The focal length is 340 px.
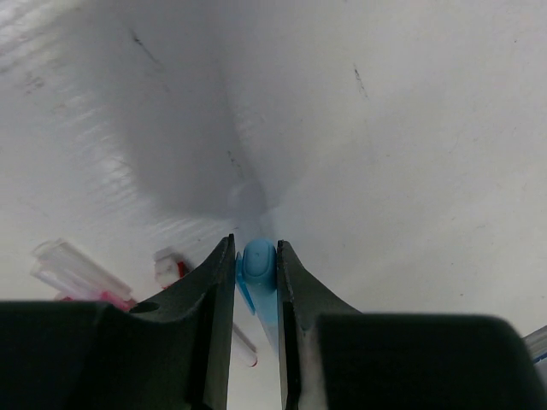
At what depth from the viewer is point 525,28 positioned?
15.2cm

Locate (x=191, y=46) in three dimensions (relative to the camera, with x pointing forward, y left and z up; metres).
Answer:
(0.116, 0.028, 0.056)

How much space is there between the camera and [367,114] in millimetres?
152

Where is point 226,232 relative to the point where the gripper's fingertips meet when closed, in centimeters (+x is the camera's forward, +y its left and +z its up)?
(1.7, 1.7, 0.5)

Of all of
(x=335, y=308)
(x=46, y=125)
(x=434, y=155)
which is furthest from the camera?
(x=434, y=155)

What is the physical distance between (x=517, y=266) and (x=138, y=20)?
32.3 cm

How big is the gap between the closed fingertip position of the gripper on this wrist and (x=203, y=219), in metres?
0.030

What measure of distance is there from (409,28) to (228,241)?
11.6 cm

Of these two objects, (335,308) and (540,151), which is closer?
(335,308)

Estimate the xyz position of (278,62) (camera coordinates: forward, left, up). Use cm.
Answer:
(12.8, -0.2, 5.5)

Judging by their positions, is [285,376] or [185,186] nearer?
[285,376]

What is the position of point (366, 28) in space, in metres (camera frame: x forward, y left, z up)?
(0.130, -0.037, 0.070)

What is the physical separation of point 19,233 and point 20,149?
0.125ft

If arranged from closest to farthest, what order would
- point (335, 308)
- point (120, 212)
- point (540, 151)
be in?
point (335, 308) → point (120, 212) → point (540, 151)

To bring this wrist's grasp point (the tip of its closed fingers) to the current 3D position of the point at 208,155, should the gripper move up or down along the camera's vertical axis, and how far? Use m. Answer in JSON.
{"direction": "up", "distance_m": 0.040}

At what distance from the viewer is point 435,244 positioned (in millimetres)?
226

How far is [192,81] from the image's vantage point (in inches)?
4.81

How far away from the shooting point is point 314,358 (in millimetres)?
31

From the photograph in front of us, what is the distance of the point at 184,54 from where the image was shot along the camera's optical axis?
11.6cm

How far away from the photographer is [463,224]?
22.2cm

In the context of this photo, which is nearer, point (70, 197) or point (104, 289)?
point (70, 197)

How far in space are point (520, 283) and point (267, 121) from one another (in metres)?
0.296

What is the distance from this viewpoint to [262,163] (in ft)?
0.494

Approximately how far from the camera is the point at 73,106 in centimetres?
11.5

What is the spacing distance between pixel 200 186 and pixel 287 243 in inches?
1.80

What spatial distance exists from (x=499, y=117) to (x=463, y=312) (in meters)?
0.191

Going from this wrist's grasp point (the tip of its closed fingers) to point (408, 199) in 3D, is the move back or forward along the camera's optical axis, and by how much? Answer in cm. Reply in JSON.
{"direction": "forward", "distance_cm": 4.3}
